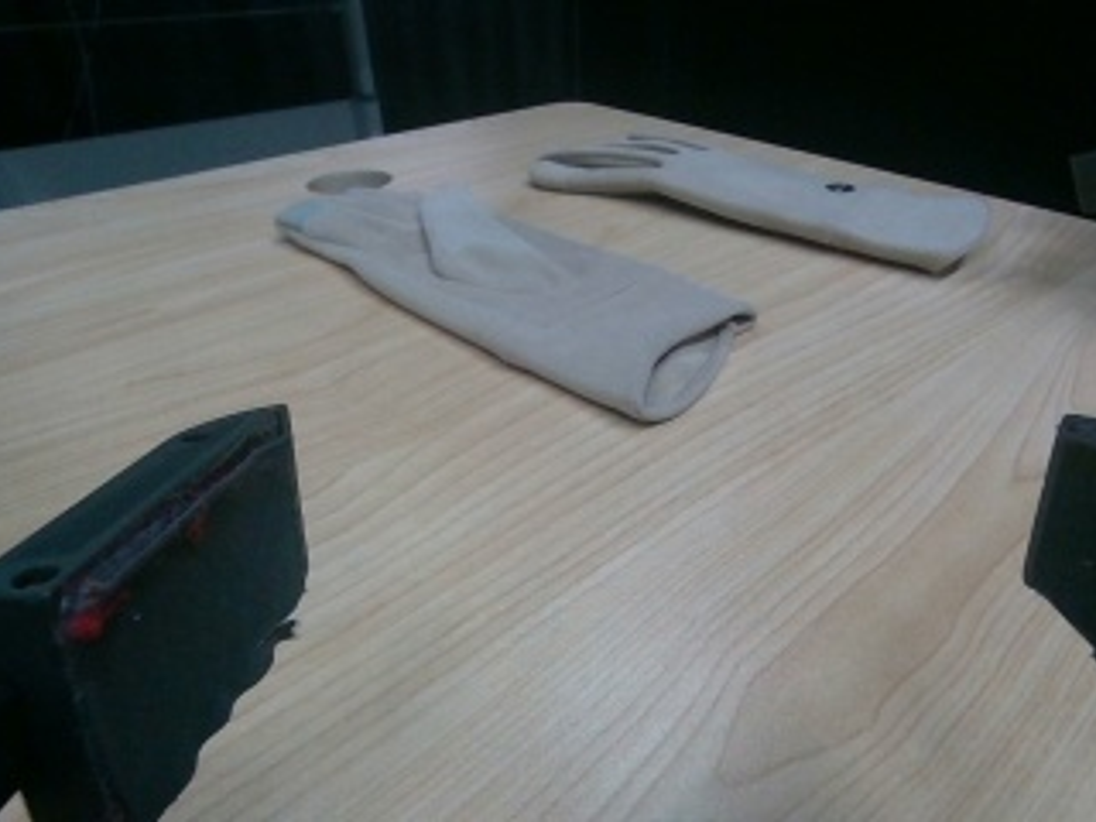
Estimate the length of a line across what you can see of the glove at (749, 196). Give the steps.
Real span ≈ 23.9 cm
Opposite edges: (544, 157), (978, 240)
Apparent span = √((978 - 544)² + (240 - 157)²) = 442 px
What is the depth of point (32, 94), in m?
1.351
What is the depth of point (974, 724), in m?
0.146
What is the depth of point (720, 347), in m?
0.266
